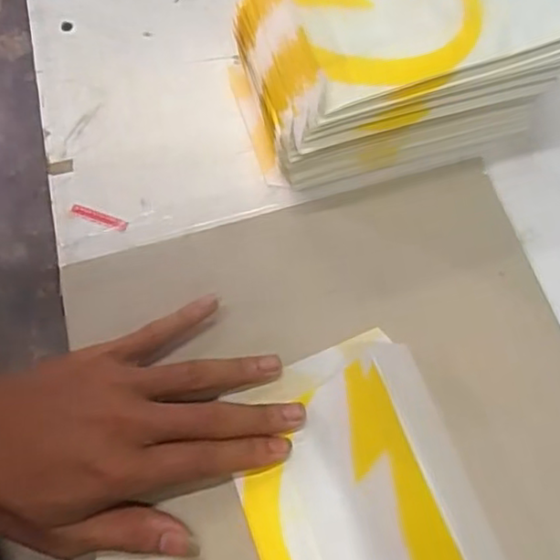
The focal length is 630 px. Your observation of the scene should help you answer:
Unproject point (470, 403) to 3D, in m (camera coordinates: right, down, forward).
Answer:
(0.111, 0.070, 0.373)

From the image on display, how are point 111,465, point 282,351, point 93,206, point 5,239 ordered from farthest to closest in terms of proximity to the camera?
point 5,239 → point 93,206 → point 282,351 → point 111,465

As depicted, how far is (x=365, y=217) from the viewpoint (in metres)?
0.41

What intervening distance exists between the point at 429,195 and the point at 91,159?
238 millimetres

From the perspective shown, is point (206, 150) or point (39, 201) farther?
point (39, 201)

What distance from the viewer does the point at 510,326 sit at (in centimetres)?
38.4

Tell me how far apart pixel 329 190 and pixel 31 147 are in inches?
39.70

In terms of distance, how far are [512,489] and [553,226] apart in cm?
16.6

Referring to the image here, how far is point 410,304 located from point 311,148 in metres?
0.12

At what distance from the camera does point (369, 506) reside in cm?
35.0

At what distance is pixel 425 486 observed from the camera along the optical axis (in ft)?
1.06

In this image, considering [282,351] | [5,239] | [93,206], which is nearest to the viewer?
[282,351]

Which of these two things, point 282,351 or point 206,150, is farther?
point 206,150

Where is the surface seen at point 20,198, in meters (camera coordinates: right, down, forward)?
(-0.503, -0.164, 1.272)

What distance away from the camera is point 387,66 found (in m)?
0.34

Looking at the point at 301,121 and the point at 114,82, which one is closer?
the point at 301,121

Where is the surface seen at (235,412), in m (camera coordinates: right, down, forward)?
(-0.023, 0.070, 0.361)

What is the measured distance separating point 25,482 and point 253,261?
171mm

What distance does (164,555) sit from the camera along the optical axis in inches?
14.09

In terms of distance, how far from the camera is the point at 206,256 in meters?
0.42

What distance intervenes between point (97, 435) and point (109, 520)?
0.04m

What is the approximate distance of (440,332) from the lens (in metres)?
0.39

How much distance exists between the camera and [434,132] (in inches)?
16.17
